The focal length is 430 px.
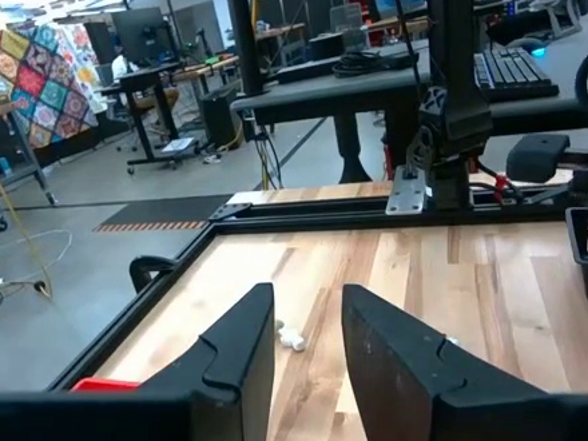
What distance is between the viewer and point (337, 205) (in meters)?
0.690

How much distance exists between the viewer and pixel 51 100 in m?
5.302

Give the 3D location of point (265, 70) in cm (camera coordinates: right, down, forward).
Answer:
(-7.3, -37.6, 108.7)

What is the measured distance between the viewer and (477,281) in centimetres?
47.9

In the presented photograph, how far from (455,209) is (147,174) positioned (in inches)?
161.19

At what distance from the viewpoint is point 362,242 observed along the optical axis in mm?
603

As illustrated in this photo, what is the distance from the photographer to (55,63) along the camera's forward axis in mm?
5268

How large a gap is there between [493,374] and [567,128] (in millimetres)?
894

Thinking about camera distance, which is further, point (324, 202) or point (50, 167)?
point (50, 167)

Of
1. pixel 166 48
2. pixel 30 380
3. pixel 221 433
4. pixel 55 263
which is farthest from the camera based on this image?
pixel 166 48

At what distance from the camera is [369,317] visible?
86 mm

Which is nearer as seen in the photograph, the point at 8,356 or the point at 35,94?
the point at 8,356

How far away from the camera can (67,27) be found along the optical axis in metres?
5.261

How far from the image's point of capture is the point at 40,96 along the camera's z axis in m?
5.213

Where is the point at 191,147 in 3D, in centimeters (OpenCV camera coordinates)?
(-106.7, -75.8, 446.9)

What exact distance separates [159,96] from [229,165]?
1160mm

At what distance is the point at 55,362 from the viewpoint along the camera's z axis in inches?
73.55

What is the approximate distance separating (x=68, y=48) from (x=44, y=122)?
0.978 meters

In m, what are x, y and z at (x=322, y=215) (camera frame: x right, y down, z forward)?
(0.043, -0.007, 0.671)

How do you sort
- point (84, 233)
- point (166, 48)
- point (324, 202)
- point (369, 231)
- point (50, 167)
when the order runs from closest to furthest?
point (369, 231) < point (324, 202) < point (84, 233) < point (166, 48) < point (50, 167)

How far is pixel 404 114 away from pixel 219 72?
471.0 centimetres

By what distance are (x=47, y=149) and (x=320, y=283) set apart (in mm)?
5865

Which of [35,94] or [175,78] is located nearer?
[175,78]
